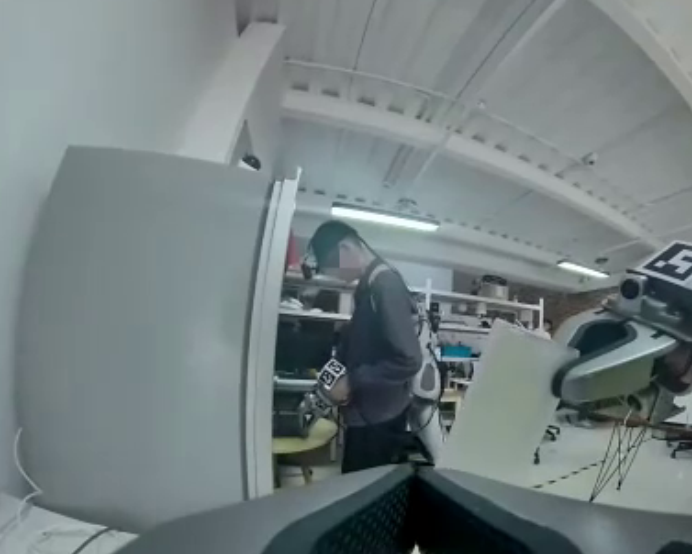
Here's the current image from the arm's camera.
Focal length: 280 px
Who is nearer to the camera, the surface at <608, 547> or the surface at <478, 120>? Return JSON.
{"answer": "surface at <608, 547>"}
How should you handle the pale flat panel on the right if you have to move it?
Grip it firmly by its edges and keep it steady so it doesn't tip or hit anything.
Along the viewing direction, how far away is the card at pixel <496, 402> in metres? Return JSON.
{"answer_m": 0.14}
From the card at pixel <496, 402>, how far is the surface at <599, 443> in metres? Return JSON.
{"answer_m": 3.85}
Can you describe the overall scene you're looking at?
A person in dark clothes and a cap stands side-on in a workshop-like room, looking down and wearing a device with a black-and-white square marker near the hand. A large grey panel fills the left side, and shelves with assorted items stand behind the person. White beams and strip lights run across the ceiling.
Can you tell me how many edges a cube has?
Twelve edges
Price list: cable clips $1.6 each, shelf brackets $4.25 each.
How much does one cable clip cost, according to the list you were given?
One cable clip costs $1.6.
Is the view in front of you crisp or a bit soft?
A bit soft and hazy
